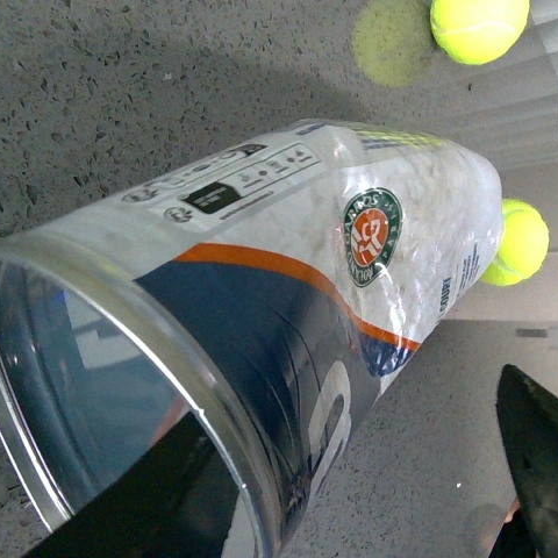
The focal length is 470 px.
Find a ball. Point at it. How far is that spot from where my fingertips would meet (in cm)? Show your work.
Where the fingertips would meet: at (369, 383), depth: about 10.2 cm
Ball: at (474, 29), depth: about 31.2 cm
Forward = object depth - fingertip depth = 31.2 - 10.2 = 21.0 cm
Right of the fingertips: about 9.0 cm
Down from the fingertips: about -19.5 cm
Distance = sqrt(forward^2 + right^2 + down^2) = sqrt(21.0^2 + 9.0^2 + (-19.5)^2) = 30.0 cm
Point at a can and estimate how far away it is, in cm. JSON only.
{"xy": [255, 290], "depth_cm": 8.3}
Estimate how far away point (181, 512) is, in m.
0.06
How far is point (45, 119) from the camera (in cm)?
11.4
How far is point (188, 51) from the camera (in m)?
0.15
